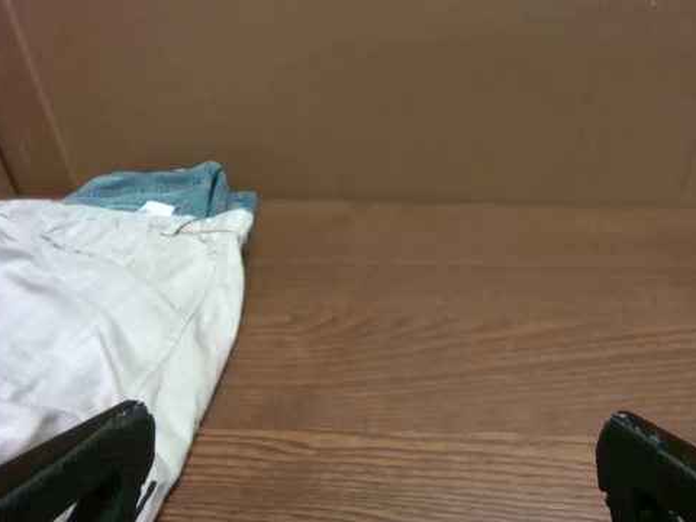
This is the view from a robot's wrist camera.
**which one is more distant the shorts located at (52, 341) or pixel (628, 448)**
the shorts located at (52, 341)

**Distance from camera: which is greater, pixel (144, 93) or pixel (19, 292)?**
pixel (144, 93)

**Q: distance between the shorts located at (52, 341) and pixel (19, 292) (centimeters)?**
roughly 6.8 centimetres

